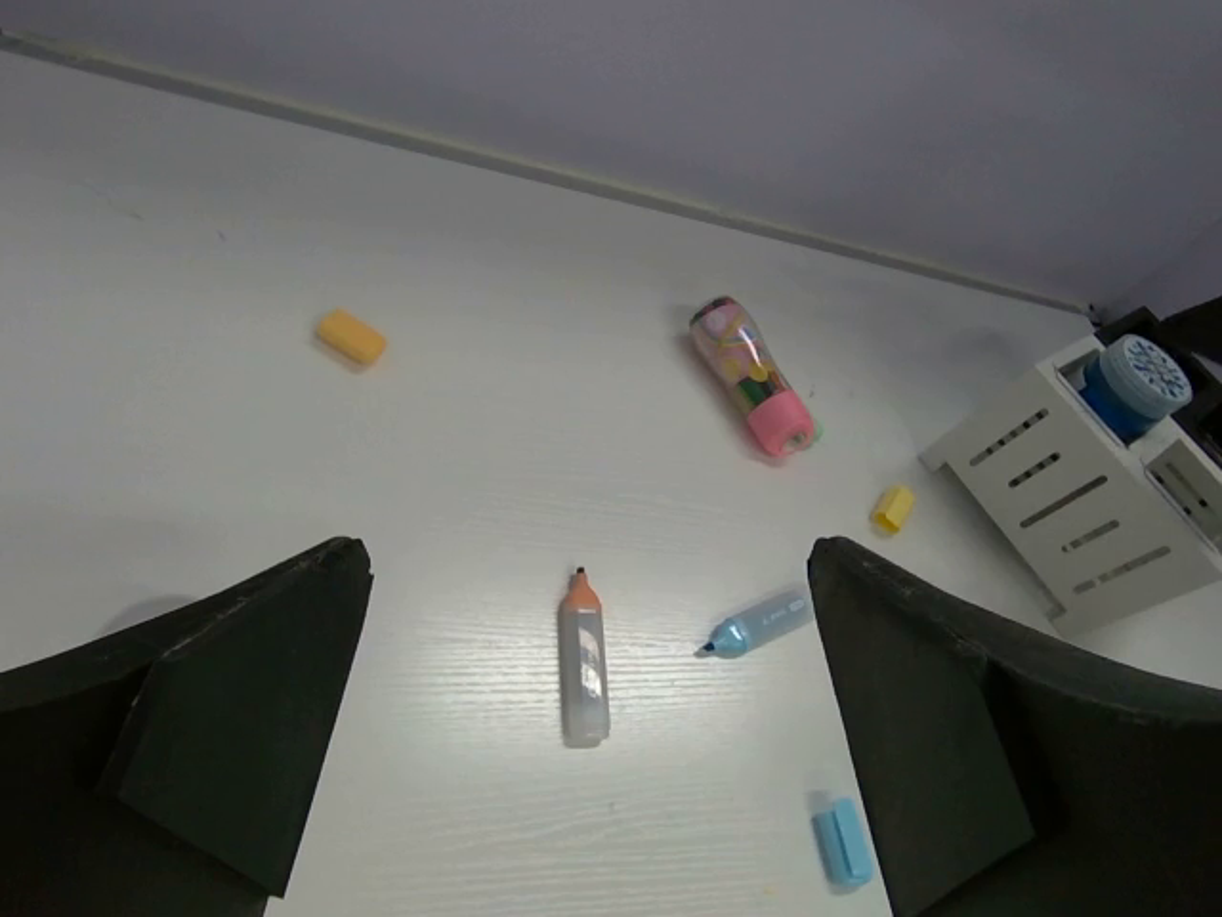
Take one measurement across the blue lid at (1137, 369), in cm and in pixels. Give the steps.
True span ≈ 6.2 cm
Edges: (1111, 343), (1177, 410)
Span in the image = √((1177 - 1111)² + (410 - 343)²) = 94 px
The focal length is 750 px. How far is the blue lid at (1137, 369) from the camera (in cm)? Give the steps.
Distance = focal length × true span / span in the image = 750 × 6.2 / 94 = 49.5 cm
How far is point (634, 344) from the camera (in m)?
0.583
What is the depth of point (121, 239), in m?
0.465
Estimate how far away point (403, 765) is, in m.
0.371
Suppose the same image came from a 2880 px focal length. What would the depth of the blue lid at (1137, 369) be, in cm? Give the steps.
Distance = focal length × true span / span in the image = 2880 × 6.2 / 94 = 190.0 cm
